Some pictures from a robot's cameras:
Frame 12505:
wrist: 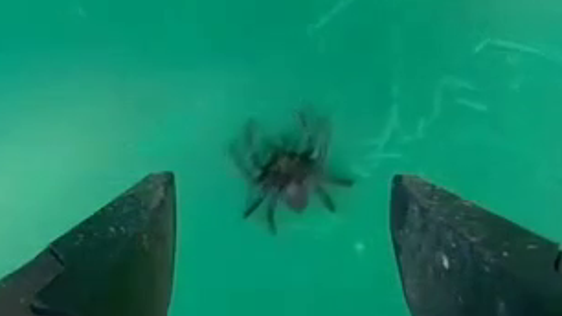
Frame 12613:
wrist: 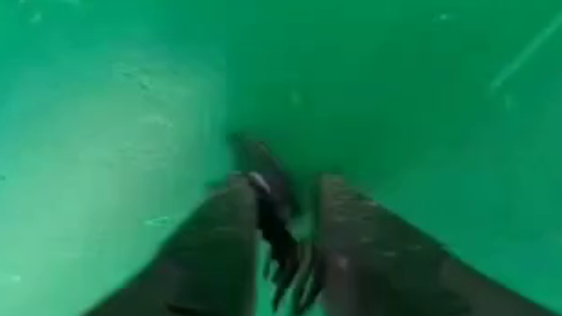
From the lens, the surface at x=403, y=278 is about 7.1 centimeters away.
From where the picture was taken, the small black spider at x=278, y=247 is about 10.9 centimeters away.
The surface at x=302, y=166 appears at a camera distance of 10.6 centimeters.
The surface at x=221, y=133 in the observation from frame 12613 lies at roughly 10.2 centimeters from the camera.
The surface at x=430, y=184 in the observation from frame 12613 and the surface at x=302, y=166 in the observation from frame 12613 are 2.3 centimeters apart.
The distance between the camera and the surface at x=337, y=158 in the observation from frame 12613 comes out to 10.6 centimeters.
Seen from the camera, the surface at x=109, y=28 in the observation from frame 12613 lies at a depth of 9.1 centimeters.
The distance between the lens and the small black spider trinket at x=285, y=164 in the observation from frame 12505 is 15.8 centimeters.
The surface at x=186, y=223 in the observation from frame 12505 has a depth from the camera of 16.3 centimeters.
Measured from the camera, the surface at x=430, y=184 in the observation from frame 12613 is 11.0 centimeters away.
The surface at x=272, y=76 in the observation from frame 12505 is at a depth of 14.7 centimeters.
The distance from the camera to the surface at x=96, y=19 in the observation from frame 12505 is 13.6 centimeters.
